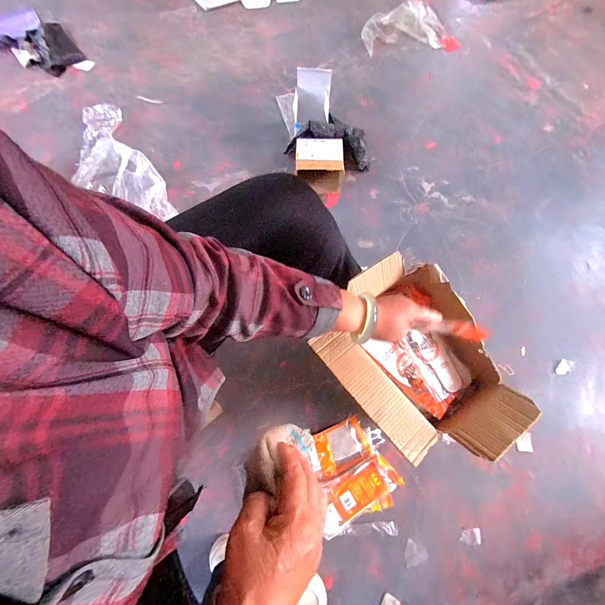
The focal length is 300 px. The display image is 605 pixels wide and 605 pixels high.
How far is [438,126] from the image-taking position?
93.5cm

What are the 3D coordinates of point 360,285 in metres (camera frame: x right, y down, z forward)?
(0.108, -0.032, 0.556)

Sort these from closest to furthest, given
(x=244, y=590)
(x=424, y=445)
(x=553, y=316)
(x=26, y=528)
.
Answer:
1. (x=26, y=528)
2. (x=244, y=590)
3. (x=424, y=445)
4. (x=553, y=316)

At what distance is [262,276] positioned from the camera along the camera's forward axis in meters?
0.34

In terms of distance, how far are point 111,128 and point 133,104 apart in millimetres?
130

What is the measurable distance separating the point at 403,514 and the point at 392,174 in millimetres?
882

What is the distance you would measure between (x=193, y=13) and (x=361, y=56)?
66.6cm

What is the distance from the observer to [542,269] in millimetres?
831

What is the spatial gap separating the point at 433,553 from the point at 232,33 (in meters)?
1.66

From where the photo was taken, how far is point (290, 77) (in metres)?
1.02

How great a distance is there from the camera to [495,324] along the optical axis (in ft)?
2.58

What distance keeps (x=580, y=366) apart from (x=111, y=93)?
170.1 cm

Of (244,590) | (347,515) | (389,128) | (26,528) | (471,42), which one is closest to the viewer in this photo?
(26,528)

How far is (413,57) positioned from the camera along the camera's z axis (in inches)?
40.67

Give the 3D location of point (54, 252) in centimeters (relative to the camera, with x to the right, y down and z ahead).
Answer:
(-11.0, -2.2, 13.4)

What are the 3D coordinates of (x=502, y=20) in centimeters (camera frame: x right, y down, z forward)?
(74.5, -104.8, 111.6)

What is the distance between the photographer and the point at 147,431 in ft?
0.70

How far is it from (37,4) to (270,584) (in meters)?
2.06

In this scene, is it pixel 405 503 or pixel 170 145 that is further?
pixel 170 145

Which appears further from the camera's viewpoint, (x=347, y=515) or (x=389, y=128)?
(x=389, y=128)

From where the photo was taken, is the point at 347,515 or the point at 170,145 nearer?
the point at 347,515

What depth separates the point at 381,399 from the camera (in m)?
0.53

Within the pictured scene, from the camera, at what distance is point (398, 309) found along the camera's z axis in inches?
16.58
